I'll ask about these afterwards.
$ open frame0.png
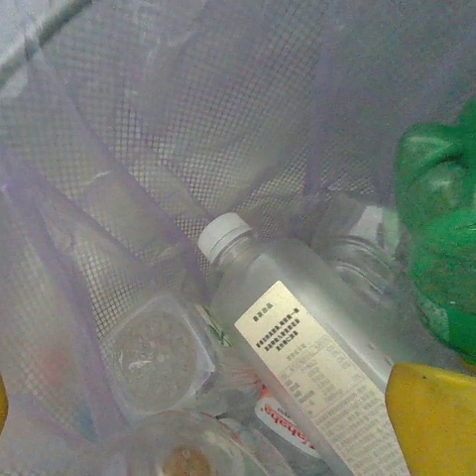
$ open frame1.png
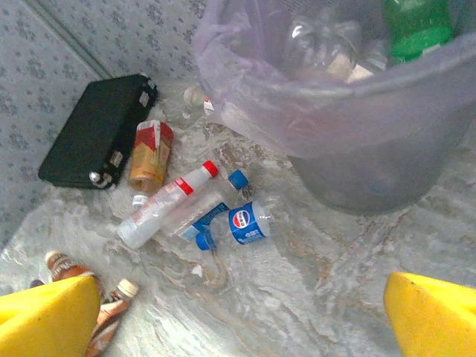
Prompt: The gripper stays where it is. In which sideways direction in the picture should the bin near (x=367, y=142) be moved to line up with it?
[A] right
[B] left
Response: B

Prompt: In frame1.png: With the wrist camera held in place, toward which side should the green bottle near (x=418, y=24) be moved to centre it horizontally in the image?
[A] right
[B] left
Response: B

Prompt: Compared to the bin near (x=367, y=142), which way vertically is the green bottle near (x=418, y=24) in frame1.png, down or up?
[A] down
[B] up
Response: B

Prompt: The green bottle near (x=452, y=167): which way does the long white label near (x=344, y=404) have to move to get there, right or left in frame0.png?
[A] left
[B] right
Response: B

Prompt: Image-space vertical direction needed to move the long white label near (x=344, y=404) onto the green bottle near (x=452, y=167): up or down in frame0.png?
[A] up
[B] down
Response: A

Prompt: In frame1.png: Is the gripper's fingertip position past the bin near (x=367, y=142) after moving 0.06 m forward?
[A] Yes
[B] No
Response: B

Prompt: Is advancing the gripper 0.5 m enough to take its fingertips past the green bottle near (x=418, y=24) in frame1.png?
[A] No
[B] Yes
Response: B

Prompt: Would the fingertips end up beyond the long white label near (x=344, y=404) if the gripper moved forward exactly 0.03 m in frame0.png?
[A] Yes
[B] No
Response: B

